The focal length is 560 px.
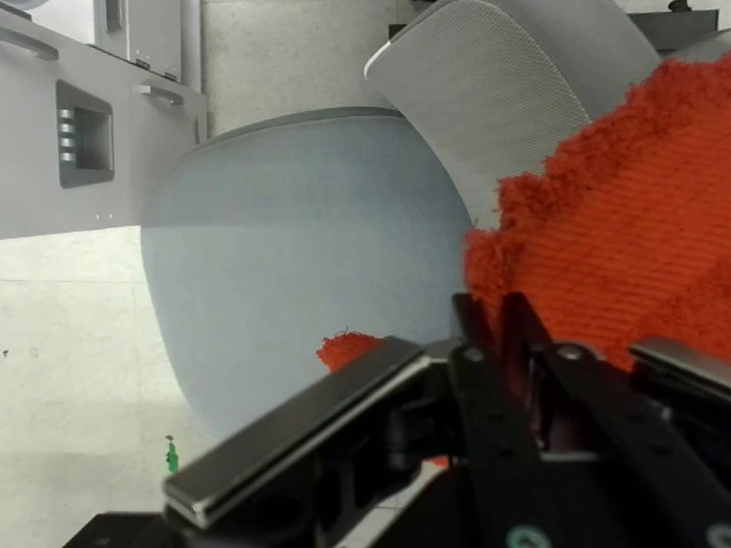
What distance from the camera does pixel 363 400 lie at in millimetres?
106

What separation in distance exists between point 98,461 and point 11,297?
44.4 centimetres

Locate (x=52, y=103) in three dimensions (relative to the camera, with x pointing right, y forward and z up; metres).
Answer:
(-0.381, 0.707, 0.209)

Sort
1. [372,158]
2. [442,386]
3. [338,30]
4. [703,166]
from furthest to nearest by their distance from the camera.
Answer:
[338,30] > [372,158] > [703,166] > [442,386]

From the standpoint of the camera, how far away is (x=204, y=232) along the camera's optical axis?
2.626 feet

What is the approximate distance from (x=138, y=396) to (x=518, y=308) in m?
1.366

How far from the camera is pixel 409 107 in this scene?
529mm

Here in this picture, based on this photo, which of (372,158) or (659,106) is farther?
(372,158)

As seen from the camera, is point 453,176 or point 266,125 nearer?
point 453,176

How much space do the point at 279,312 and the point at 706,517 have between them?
0.755 metres

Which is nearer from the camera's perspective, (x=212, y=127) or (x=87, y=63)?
(x=87, y=63)

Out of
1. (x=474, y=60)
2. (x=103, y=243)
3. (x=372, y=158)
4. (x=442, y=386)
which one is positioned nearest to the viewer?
(x=442, y=386)

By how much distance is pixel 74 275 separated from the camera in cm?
132.1

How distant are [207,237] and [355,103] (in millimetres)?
524

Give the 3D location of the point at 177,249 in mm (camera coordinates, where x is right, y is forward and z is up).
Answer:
(-267, 815, 36)

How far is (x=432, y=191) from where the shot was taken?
0.746 metres

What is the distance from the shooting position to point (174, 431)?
1.364 meters

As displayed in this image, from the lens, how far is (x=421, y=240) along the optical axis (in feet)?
2.516

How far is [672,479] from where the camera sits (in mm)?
79

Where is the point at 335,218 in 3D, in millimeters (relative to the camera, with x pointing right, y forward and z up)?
(-41, 769, 77)

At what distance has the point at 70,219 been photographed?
754mm

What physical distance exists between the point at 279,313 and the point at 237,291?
67 mm

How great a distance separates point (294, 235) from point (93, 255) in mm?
737
